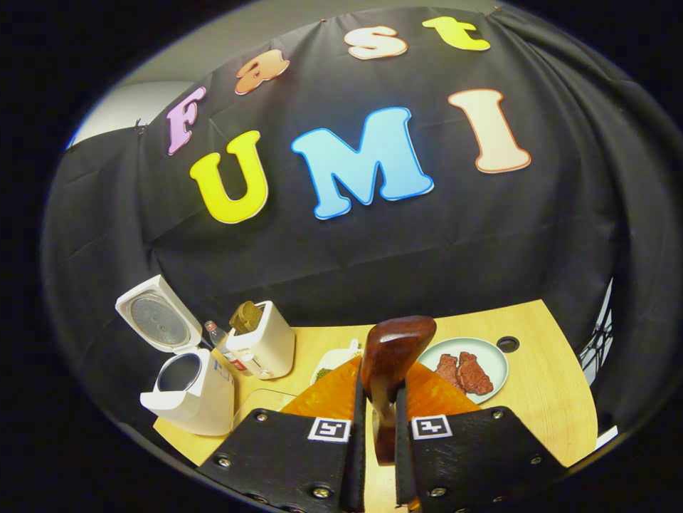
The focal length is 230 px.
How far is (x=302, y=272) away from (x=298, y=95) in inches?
25.65

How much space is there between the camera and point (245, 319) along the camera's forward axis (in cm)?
53.8

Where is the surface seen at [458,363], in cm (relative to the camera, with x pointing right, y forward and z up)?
(23.1, 37.6, -25.2)

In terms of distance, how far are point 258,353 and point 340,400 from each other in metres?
0.488

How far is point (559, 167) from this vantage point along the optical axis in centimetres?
36.2

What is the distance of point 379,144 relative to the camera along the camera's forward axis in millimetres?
539

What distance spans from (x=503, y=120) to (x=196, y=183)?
1025mm

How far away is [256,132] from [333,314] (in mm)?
732

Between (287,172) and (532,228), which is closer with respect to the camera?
(532,228)

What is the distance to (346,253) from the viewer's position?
0.678 m

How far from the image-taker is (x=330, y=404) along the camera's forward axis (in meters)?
0.083

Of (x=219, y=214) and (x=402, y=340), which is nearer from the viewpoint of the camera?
(x=402, y=340)

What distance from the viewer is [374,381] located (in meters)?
0.090

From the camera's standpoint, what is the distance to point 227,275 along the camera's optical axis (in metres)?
0.828

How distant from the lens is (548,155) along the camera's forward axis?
370 mm

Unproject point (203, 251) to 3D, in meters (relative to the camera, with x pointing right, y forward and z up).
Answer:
(-0.563, 0.806, 0.028)

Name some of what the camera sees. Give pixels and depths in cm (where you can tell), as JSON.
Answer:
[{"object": "holder", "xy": [267, 342], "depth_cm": 51.1}, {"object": "cooker", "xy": [188, 389]}, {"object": "wooden spoon", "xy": [390, 356], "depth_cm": 8.2}]

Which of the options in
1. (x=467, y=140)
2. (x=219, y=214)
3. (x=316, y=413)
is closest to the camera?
(x=316, y=413)
